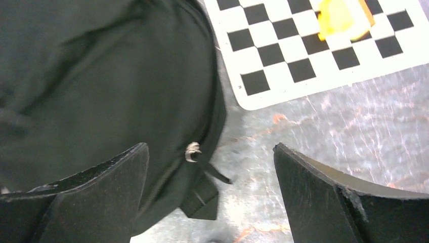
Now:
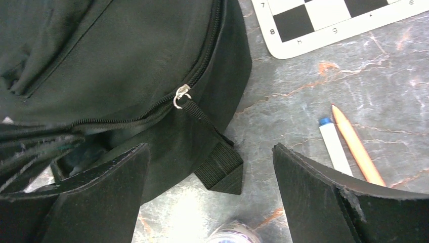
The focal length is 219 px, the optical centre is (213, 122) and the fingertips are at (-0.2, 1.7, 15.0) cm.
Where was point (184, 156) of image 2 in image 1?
[182, 194]
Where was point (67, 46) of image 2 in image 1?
[56, 88]
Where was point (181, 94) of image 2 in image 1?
[194, 151]
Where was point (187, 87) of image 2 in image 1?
[197, 145]
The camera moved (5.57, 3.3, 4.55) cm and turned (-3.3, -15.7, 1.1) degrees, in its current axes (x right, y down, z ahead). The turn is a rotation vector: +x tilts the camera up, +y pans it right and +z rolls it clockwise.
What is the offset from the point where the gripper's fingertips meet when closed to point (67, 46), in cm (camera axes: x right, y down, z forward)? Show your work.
Match in image 1: (56, 88)
Lens distortion: small
Corrected for the turn = (56, 88) rotated by (3.3, 15.7, -1.1) degrees = (132, 83)
Parallax in x = 132 − 67 = 65 px
Pixels from centre = 132 − 213 = -81 px
Depth = (focal length × move right − pixels from centre × move ahead) / parallax = (219 × 5.57 − (-81) × 4.55) / 65 = (1219.83 − (-368.55)) / 65 = 1588.38 / 65 = 24.4 cm
Right of the camera ≈ -16.5 cm
Down from the camera ≈ -8.6 cm
From the fingertips = (right, down, depth) − fingertips = (-16.5, -8.6, 24.4) − (-0.2, 1.7, 15.0) = (-16.3, -10.3, 9.4) cm
If I closed now, would that point be between the fingertips? no
